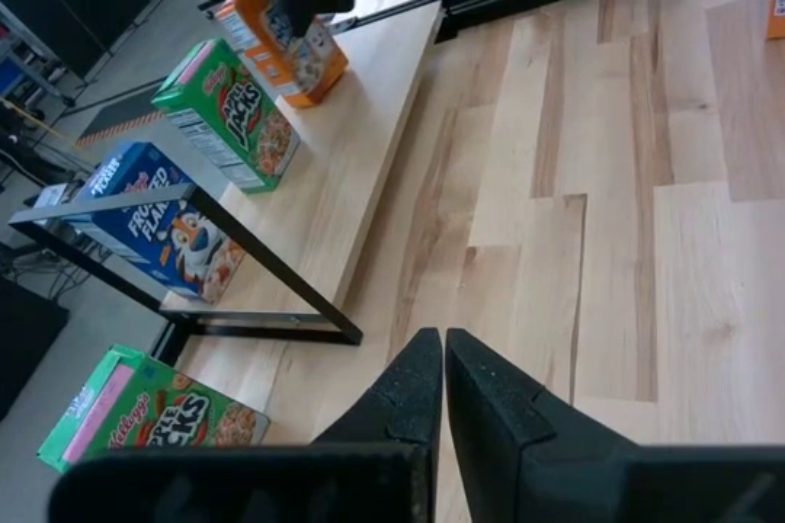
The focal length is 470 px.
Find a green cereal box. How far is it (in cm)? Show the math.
Position in the image: (212, 100)
Edges: (180, 64), (285, 169)
Size in pixels = sqrt((285 - 180)**2 + (169 - 64)**2) = 148 px
Physical size ~ 12.5 cm
Depth = focal length * physical size / size in pixels = 470 * 12.5 / 148 = 39.7 cm
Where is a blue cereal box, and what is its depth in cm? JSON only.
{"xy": [160, 234], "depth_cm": 35.0}
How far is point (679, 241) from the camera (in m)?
0.297
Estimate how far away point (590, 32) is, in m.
0.451
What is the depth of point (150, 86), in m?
3.683
